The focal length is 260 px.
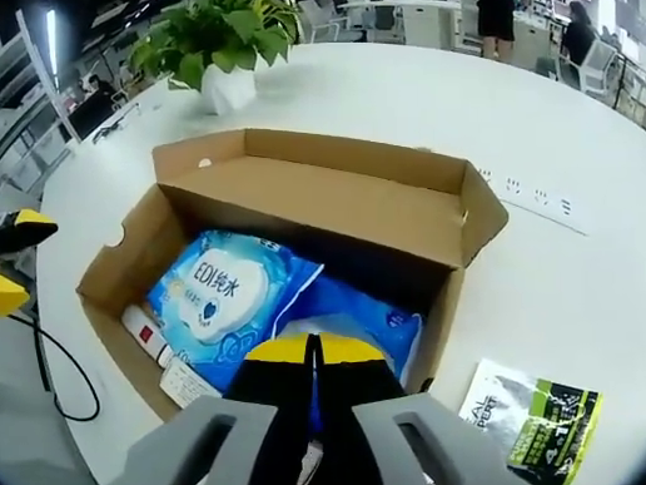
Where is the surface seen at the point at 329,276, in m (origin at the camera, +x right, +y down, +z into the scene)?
(0.005, 0.024, 0.187)

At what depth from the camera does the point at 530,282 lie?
19.3cm

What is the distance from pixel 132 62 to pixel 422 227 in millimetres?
639

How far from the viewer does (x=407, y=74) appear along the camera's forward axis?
19.23 inches

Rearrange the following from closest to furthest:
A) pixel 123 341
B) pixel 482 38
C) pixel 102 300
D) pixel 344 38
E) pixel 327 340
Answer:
pixel 327 340 < pixel 123 341 < pixel 102 300 < pixel 482 38 < pixel 344 38

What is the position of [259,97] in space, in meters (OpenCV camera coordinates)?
(-0.148, -0.341, 0.542)

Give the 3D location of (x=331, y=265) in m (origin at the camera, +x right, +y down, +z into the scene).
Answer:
(0.006, 0.016, 0.184)

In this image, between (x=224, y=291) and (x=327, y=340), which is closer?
(x=327, y=340)

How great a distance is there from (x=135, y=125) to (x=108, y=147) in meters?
0.131

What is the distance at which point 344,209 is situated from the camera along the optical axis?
7.60 inches

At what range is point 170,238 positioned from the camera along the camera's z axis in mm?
271

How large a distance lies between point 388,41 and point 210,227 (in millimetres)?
4115

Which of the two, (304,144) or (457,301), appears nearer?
(457,301)

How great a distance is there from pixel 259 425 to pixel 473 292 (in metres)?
0.211

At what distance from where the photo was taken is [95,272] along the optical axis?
0.190m

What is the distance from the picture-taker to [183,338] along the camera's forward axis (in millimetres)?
176

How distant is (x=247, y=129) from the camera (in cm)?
33.6

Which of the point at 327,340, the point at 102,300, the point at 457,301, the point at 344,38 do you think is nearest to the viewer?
the point at 327,340

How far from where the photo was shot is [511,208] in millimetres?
243

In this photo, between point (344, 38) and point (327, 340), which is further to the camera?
point (344, 38)

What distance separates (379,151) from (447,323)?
20.6 cm

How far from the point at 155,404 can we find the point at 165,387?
0.069 ft

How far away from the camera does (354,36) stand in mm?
2218
